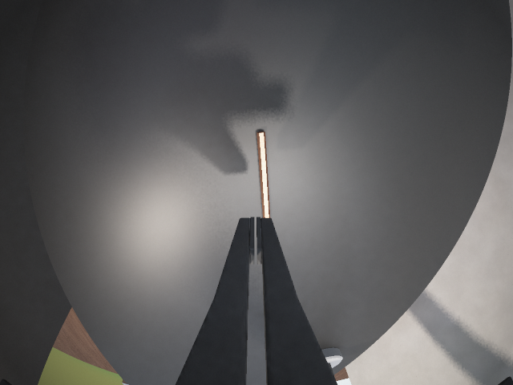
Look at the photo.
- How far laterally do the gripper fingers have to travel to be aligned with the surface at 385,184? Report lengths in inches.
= right by 4.4
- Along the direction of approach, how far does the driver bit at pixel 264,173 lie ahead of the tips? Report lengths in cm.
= 4.1
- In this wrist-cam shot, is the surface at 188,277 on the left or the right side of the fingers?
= left
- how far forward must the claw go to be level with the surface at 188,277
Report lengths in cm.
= 4.4
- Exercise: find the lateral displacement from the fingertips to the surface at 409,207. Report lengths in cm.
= right by 15.2
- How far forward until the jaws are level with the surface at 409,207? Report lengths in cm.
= 6.2
